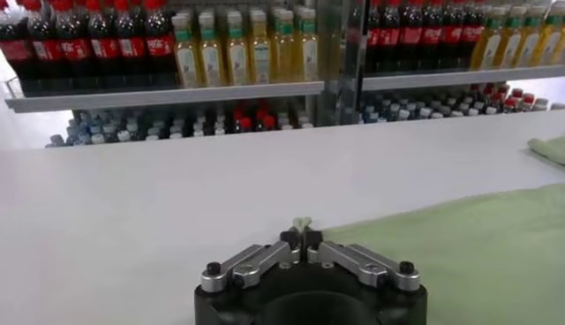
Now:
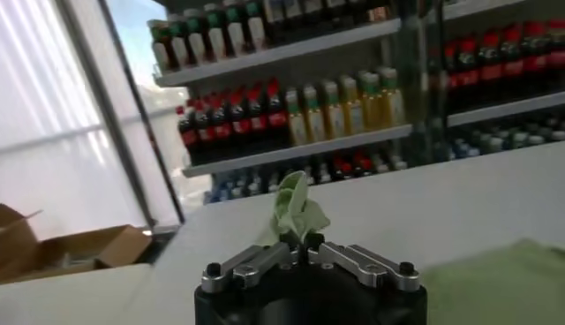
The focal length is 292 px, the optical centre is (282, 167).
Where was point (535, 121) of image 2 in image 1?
[439, 99]
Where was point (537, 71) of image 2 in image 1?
[451, 44]
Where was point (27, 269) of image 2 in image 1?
out of view
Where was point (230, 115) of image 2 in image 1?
[87, 29]
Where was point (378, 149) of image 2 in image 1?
[286, 108]
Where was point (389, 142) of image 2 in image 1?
[298, 100]
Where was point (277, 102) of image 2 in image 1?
[160, 23]
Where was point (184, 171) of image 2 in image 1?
[10, 102]
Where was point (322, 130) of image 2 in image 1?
[219, 72]
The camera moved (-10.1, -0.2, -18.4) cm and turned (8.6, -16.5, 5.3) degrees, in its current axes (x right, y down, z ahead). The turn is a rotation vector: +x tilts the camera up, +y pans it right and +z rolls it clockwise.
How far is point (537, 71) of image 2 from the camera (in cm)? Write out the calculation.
In image 1: (451, 44)
Lens distortion: small
With the camera's turn undone = (451, 44) rotated by (-8.6, 16.5, -5.3) degrees = (559, 49)
Parallax in x = 559 - 537 = 22 px
Pixels from centre = 559 - 282 = 277 px
Depth = (focal length * move right - pixels from centre * move ahead) / parallax = (292 * (-10.1) - 277 * (-18.4)) / 22 = (-2949.2 - (-5096.8)) / 22 = 2147.6 / 22 = 97.6 cm
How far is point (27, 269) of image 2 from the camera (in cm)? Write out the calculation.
In image 1: out of view, so can't triangulate
Depth: about 203.9 cm
